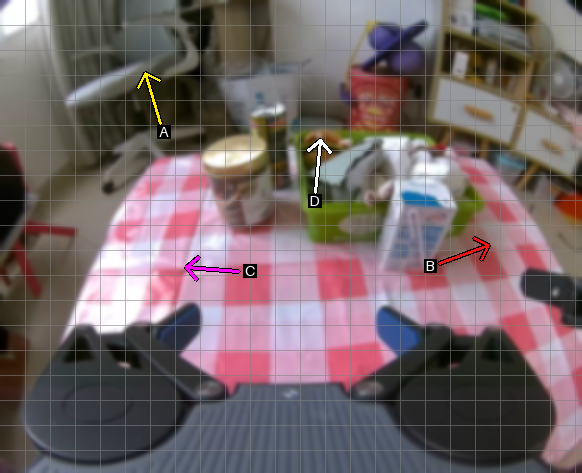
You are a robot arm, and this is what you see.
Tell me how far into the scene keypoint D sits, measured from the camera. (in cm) 38.5 cm
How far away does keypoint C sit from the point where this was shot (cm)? 33.7 cm
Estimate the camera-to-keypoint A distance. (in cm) 75.0 cm
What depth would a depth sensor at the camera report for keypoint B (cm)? 33.1 cm
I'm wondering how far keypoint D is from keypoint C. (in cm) 26.5 cm
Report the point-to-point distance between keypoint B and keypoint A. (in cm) 113.2 cm
